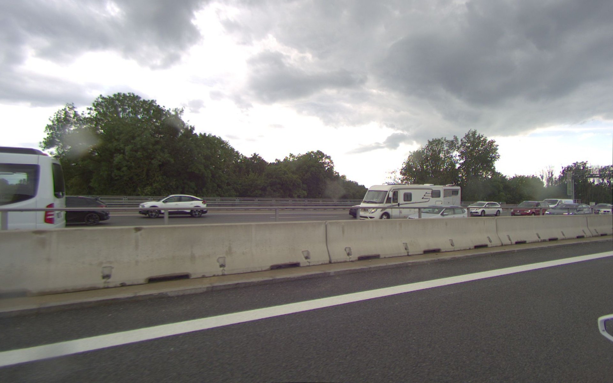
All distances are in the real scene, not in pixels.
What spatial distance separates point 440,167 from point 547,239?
73604mm

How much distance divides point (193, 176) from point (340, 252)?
54.1 metres

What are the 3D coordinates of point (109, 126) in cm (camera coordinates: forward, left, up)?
(4263, 2703, 871)

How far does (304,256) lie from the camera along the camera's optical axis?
241 inches

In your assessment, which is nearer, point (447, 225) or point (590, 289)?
point (590, 289)

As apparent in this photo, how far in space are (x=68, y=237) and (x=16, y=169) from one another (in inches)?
324

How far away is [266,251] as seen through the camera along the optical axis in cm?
583

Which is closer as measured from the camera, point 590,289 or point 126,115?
point 590,289

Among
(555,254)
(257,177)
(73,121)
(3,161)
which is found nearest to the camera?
(555,254)

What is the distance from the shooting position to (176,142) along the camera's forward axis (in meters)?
43.6

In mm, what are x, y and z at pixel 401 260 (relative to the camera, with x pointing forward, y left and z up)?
(6871, -2016, -1400)

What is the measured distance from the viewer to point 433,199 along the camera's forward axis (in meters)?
22.7

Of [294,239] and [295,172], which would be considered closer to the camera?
[294,239]

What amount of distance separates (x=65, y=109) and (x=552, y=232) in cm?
5908

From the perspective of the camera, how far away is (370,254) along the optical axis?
7.04 m

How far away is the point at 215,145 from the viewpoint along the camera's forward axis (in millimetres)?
50512

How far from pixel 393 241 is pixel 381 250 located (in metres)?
0.44

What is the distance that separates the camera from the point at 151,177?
44767 millimetres

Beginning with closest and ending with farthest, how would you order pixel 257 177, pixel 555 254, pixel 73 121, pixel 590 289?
1. pixel 590 289
2. pixel 555 254
3. pixel 73 121
4. pixel 257 177

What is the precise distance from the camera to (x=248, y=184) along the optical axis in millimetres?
69327

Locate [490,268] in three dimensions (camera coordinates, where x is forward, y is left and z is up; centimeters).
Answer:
(642, -371, -147)

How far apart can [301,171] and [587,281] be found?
7391 centimetres

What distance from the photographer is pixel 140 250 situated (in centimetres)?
485
